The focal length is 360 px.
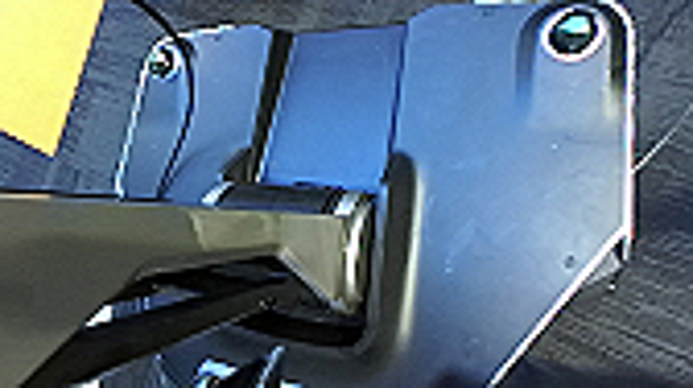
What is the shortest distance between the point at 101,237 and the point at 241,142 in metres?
0.366

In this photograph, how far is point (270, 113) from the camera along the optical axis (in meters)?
0.509

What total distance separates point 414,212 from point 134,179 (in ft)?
1.384

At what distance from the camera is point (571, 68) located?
0.371 m

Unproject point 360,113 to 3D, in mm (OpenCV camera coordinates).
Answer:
(32, -111, 477)

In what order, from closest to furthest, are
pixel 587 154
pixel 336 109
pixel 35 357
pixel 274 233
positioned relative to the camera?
pixel 35 357 → pixel 274 233 → pixel 587 154 → pixel 336 109

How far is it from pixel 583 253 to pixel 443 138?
0.582 feet

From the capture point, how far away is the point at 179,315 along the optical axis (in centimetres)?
18.7

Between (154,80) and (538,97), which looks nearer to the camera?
(538,97)

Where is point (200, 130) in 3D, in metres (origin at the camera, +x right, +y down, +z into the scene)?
(-0.197, -0.097, 0.520)

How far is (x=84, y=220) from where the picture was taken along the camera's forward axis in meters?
0.133

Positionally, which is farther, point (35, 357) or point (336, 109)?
point (336, 109)

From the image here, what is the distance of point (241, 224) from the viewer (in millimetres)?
221

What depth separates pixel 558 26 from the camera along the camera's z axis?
1.204ft

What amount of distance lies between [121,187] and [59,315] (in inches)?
19.11

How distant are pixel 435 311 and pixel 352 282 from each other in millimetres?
101

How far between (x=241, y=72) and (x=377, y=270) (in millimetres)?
342

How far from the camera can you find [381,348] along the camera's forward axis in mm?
379

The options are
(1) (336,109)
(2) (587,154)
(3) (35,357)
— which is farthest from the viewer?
(1) (336,109)

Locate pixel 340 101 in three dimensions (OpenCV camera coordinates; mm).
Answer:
(5, -131, 492)

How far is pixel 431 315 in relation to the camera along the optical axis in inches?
14.69

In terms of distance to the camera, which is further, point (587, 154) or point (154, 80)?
point (154, 80)

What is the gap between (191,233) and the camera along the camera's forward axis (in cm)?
18.4
